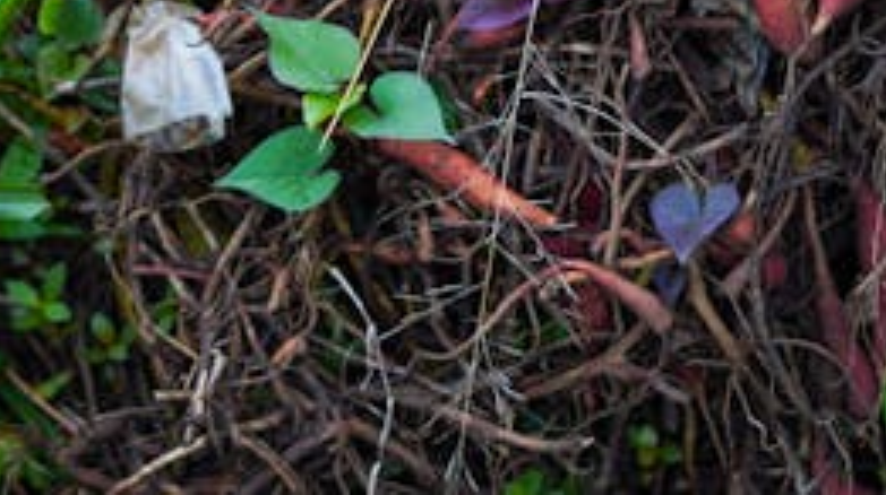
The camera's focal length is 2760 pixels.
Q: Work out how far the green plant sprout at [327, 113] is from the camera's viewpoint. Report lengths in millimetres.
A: 1523 millimetres
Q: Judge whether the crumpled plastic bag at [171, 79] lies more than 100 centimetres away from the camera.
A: Yes
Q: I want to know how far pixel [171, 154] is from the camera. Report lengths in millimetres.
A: 1593 millimetres
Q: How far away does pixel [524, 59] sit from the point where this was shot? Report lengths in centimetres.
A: 152.3 centimetres
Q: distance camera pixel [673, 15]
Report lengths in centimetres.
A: 154.5 centimetres
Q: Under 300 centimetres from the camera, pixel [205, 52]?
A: Yes
